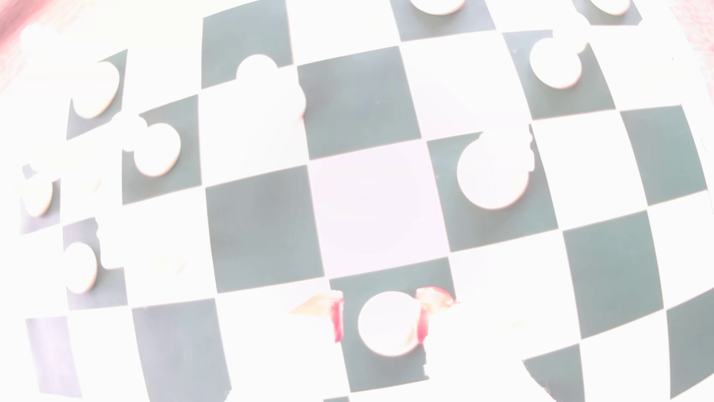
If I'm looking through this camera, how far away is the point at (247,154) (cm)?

Around 14.5 centimetres.

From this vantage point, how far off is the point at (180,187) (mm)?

Around 144 millimetres.

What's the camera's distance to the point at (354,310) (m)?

Around 0.134 metres.

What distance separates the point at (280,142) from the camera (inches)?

Around 5.7 inches.

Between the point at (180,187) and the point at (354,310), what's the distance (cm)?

Around 7.2 centimetres.

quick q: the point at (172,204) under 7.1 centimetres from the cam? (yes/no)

No.

